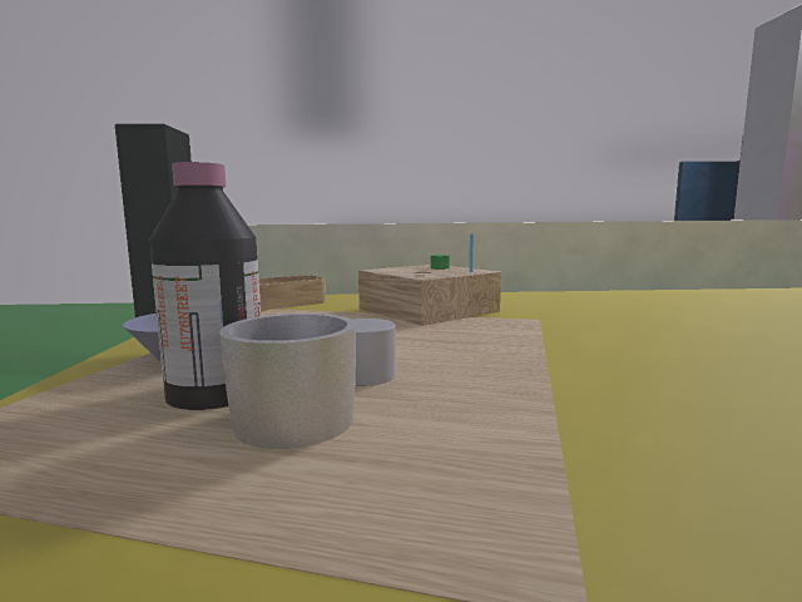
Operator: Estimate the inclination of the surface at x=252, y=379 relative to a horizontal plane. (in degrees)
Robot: 88
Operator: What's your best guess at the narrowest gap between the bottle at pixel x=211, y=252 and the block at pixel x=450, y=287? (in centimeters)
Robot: 20.8
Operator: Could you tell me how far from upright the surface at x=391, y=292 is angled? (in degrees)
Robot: 0
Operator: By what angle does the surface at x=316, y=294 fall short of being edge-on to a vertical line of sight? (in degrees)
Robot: 0
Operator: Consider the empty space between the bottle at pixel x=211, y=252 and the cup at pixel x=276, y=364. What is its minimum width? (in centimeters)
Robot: 1.2
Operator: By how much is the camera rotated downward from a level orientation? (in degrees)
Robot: 10
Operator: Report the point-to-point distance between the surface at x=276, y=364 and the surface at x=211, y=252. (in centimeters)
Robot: 9.0
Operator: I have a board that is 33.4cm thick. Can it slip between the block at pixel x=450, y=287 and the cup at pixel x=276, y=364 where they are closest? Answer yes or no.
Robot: no
